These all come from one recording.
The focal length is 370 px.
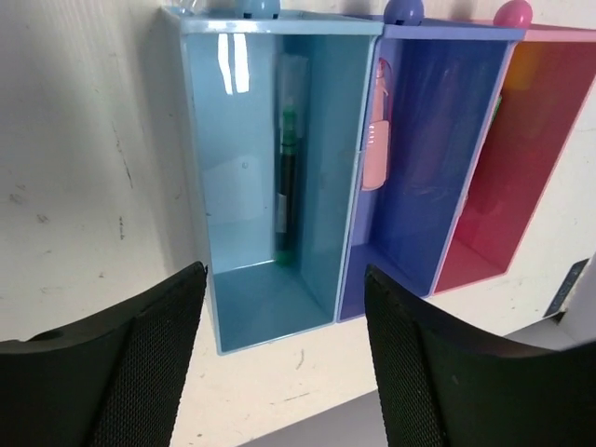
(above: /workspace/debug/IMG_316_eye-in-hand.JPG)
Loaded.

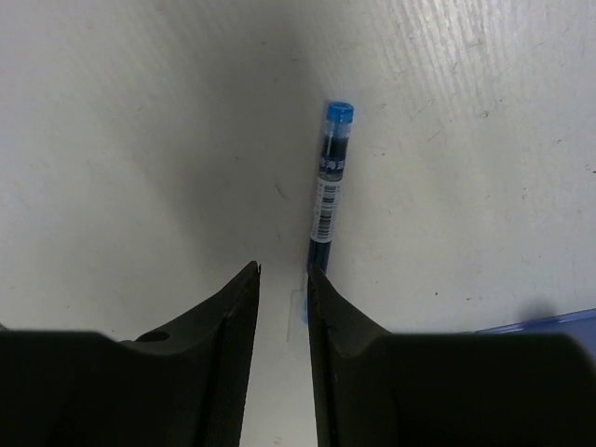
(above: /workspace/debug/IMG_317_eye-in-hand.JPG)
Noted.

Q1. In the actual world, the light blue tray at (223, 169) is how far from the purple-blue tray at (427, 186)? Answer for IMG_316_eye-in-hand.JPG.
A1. 128 mm

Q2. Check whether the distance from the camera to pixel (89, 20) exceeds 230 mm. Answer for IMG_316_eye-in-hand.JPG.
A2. No

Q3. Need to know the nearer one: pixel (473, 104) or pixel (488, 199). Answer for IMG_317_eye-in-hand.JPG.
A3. Pixel (473, 104)

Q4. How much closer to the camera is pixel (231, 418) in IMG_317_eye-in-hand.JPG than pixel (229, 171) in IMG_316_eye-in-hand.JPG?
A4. 130 mm

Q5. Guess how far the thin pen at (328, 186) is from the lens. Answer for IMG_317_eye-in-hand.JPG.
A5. 143 mm

